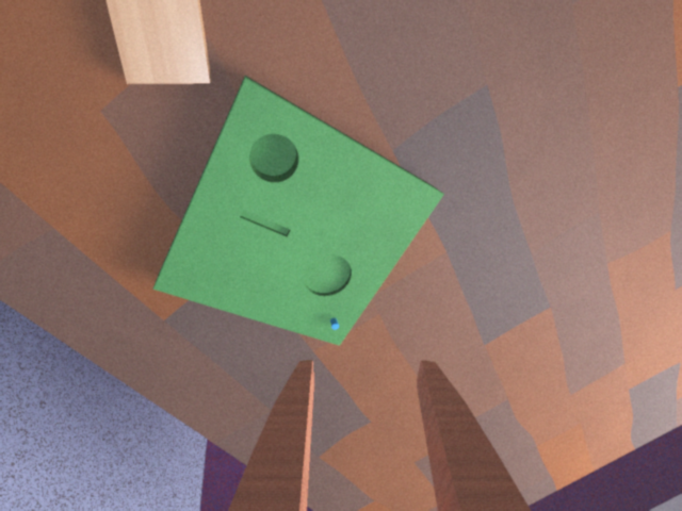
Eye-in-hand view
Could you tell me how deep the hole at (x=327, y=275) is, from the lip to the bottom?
0.4 cm
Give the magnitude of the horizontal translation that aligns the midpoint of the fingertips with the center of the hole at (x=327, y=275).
1.6 cm
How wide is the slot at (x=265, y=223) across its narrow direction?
0.5 cm
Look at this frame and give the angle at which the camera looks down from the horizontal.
58°
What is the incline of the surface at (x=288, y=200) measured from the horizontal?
0°
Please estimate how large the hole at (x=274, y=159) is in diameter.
2.3 cm
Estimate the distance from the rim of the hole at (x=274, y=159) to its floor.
1.2 cm
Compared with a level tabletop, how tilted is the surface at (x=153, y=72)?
0°
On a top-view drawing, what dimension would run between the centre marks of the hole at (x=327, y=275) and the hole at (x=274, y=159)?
7.3 cm
